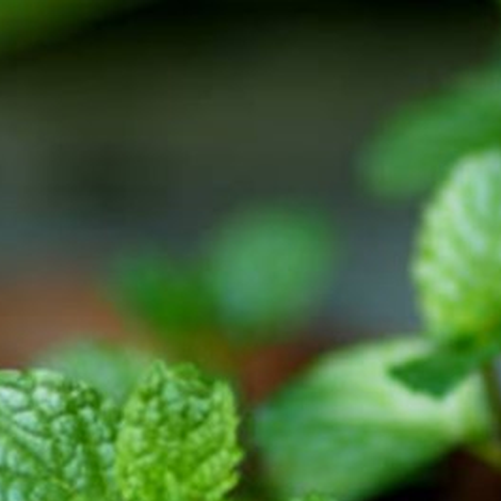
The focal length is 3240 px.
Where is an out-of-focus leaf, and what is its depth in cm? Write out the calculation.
Location: (360, 424)
Edges: (258, 445), (483, 400)
Apparent span = √((483 - 258)² + (445 - 400)²) = 229 px
True span ≈ 3.3 cm
Distance = focal length · true span / apparent span = 3240 · 3.3 / 229 = 46.7 cm
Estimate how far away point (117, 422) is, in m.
0.371
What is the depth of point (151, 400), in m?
0.366
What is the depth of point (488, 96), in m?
0.540
